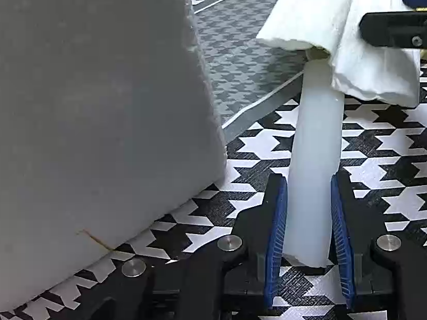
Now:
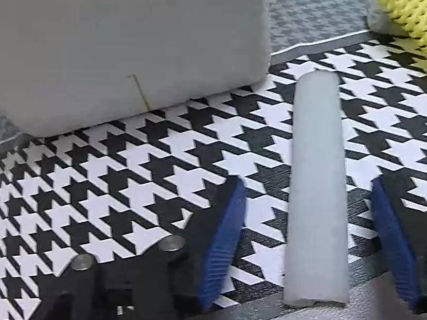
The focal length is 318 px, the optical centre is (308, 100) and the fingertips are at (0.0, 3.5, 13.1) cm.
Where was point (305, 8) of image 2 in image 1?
[231, 56]
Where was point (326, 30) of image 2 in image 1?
[265, 80]
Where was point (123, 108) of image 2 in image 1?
[83, 258]
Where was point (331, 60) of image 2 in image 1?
[287, 119]
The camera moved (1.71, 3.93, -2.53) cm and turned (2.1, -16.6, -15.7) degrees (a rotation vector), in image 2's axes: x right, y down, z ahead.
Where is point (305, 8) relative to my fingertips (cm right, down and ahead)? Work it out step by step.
Match in image 1: (231, 56)
Lens distortion: small
Without the rotation = (231, 56) rotated by (-2.1, 16.6, 15.7) degrees = (336, 62)
Parallax in y = 62 - 8 = 54 px
Pixels from centre = 62 - 100 = -38 px
Depth = (focal length * move down - pixels from centre * move ahead) / parallax = (318 * 3.93 - (-38) * (-2.53)) / 54 = (1249.74 - 96.14) / 54 = 1153.6 / 54 = 21.4 cm
Right of the camera: about -0.2 cm
Down from the camera: about -6.4 cm
Offset = (right, down, depth) - fingertips = (-0.2, -6.4, 21.4) - (0.0, 3.5, 13.1) = (-0.2, -9.9, 8.3) cm
Between the fingers? no
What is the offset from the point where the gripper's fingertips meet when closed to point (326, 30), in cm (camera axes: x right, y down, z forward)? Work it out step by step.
Match in image 1: (265, 80)
Lens distortion: small
Without the rotation = (265, 80) rotated by (-2.1, 16.6, 15.7) degrees = (362, 93)
Parallax in y = 93 - 30 = 63 px
Pixels from centre = 93 - 100 = -7 px
Depth = (focal length * move down - pixels from centre * move ahead) / parallax = (318 * 3.93 - (-7) * (-2.53)) / 63 = (1249.74 - 17.71) / 63 = 1232.03 / 63 = 19.6 cm
Right of the camera = (x - centre x) * depth / focal length = (326 - 308) * 19.6 / 318 = 1.1 cm
Down from the camera = (y - centre y) * depth / focal length = (30 - 100) * 19.6 / 318 = -4.3 cm
Offset = (right, down, depth) - fingertips = (1.1, -4.3, 19.6) - (0.0, 3.5, 13.1) = (1.1, -7.8, 6.5) cm
Between the fingers? no
